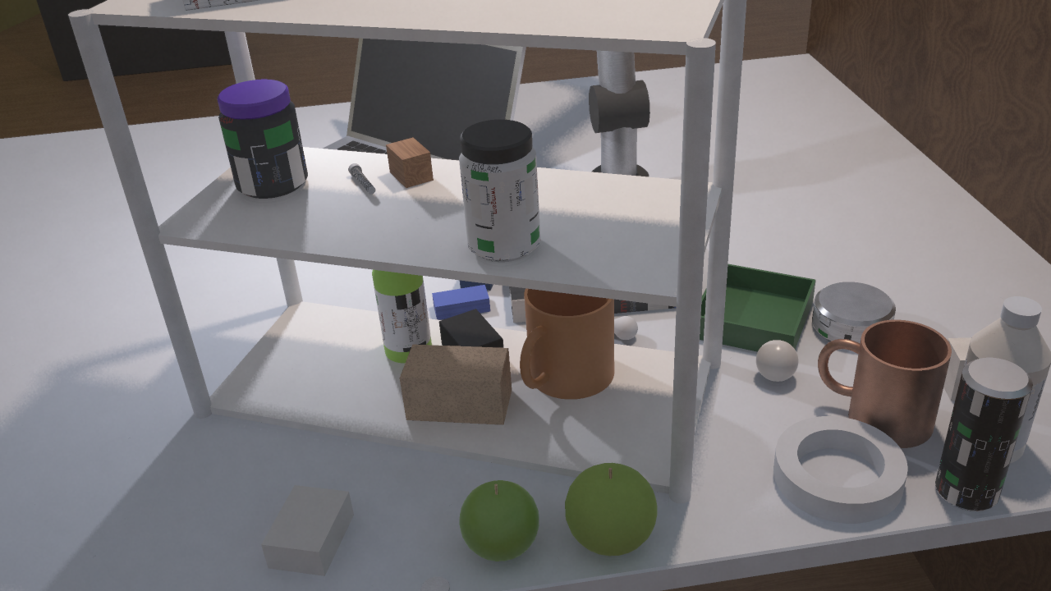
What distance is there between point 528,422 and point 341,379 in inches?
8.46

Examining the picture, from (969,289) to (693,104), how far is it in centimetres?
62.7

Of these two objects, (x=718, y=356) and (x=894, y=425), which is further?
(x=718, y=356)

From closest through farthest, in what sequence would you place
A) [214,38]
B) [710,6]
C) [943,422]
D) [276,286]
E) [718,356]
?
[710,6] → [943,422] → [718,356] → [276,286] → [214,38]

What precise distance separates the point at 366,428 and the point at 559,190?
305 millimetres

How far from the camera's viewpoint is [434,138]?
4.800ft

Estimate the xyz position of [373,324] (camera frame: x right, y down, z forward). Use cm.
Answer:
(-17.6, 3.4, 112.4)

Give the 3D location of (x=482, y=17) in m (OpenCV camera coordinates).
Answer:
(-0.032, -0.206, 0.723)

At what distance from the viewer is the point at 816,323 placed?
1073 mm

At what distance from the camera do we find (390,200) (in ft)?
3.061

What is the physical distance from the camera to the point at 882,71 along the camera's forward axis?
152.4cm

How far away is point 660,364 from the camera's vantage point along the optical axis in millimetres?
1034

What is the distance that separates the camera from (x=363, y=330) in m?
1.116

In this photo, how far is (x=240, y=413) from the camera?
1.006 m

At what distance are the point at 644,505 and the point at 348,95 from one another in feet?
9.536

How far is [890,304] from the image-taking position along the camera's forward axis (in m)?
1.056

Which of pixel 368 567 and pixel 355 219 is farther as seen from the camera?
pixel 355 219
